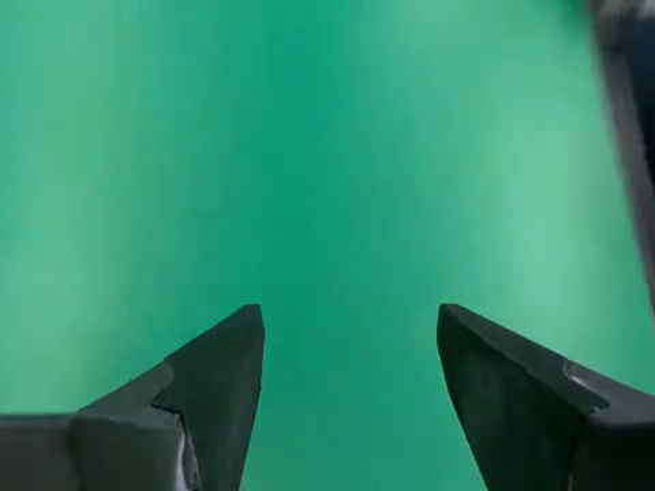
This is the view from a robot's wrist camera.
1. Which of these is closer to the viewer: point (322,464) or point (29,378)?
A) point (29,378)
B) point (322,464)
A)
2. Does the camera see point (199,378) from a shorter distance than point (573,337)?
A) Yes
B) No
A)
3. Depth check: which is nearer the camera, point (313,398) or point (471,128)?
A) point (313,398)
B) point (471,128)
A)
